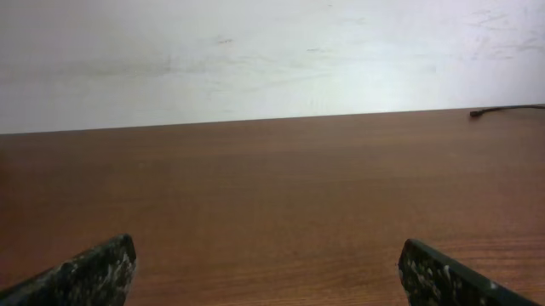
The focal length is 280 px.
1. Between the point at (406, 41) and the point at (513, 264), which is nearer the lens? Use a full sentence.
Of the two, the point at (513, 264) and the point at (406, 41), the one nearest the camera is the point at (513, 264).
2. How far does the camera sit from the point at (382, 36)? Use a full sentence.
The depth at the point at (382, 36) is 557 millimetres.
3. camera to the point at (325, 118) distance pls
Use a full sentence.
The depth at the point at (325, 118) is 621 millimetres.
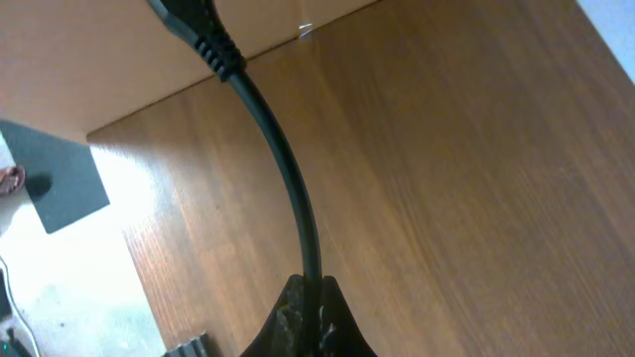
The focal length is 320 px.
4. Between the point at (93, 221) and the point at (104, 92), which is nearer the lens? Use a full sentence.
Of the two, the point at (104, 92) and the point at (93, 221), the one nearest the camera is the point at (104, 92).
5. How far does the camera sit from the point at (343, 288)? Use a full sentence.
The depth at the point at (343, 288) is 459 millimetres.
6. camera to the point at (556, 77) distance pls
Use a full sentence.
The depth at the point at (556, 77) is 502 millimetres.
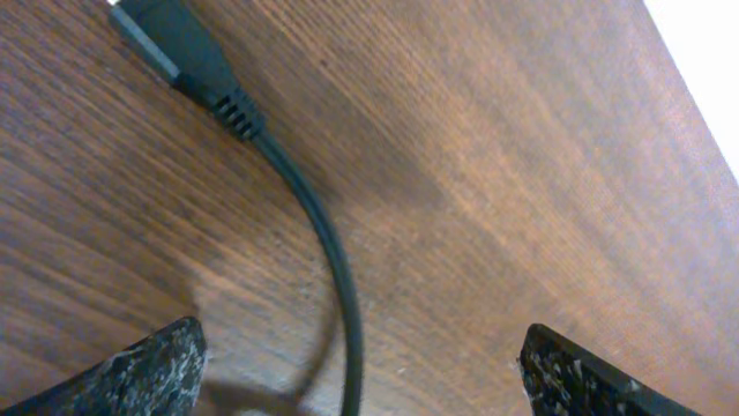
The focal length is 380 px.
7. How far does the camera sit from the point at (348, 296)? Use a full sentence.
The depth at the point at (348, 296) is 119 millimetres.
8. camera to the point at (462, 366) distance pls
Use a full sentence.
The depth at the point at (462, 366) is 144 millimetres.
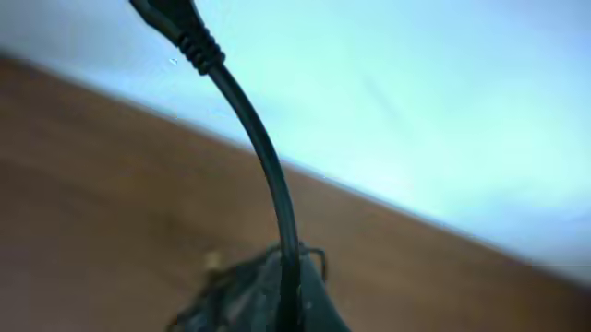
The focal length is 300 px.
9. How far does the camera sit from the point at (219, 168)? Use a full sentence.
The depth at the point at (219, 168) is 469 millimetres.
10. camera to the point at (506, 41) distance pls
Use a full sentence.
The depth at the point at (506, 41) is 257 millimetres.
